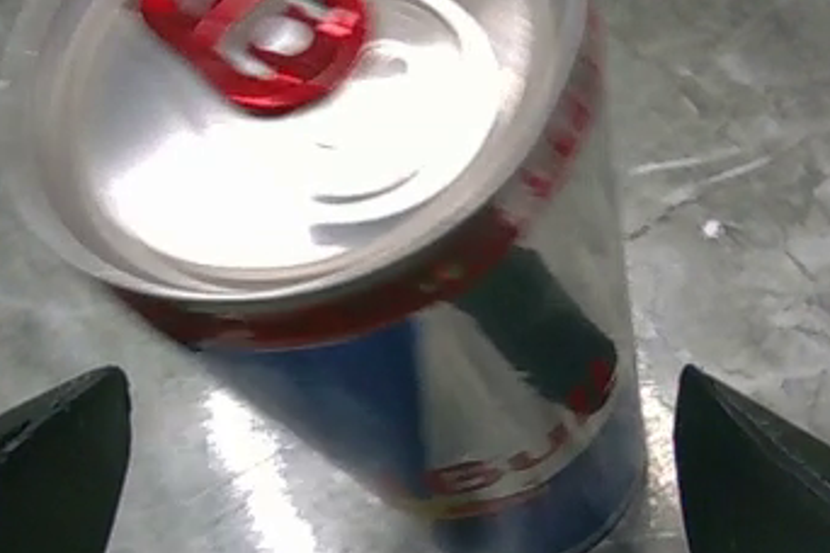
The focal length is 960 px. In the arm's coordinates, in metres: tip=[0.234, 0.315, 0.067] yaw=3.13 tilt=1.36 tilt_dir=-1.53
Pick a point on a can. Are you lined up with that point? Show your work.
Can: pixel (299, 112)
Going straight down, the gripper lands at: (393, 397)
Gap right in the picture ≈ 0.014 m, after correcting for the viewing angle (in raw pixels, the point is left of the landing spot)
Gap up in the picture ≈ -0.004 m
Picture right, in the arm's axes = (cos(yaw), sin(yaw)) = (cos(3.13), sin(3.13)) = (-1.000, 0.012)
Picture up, in the arm's axes = (-sin(yaw), cos(yaw)) = (-0.012, -1.000)
Move = gap right * picture right + gap up * picture up = 0.014 * (-1.000, 0.012) + (-0.004) * (-0.012, -1.000) = (-0.014, 0.004) m
Target = tip + move = (0.234, 0.315) + (-0.014, 0.004) = (0.220, 0.319) m
Distance to move = sqrt((-0.014)^2 + 0.004^2) = 0.015 m
Lined up (within 0.02 m)? 0.015 < 0.02, so yes
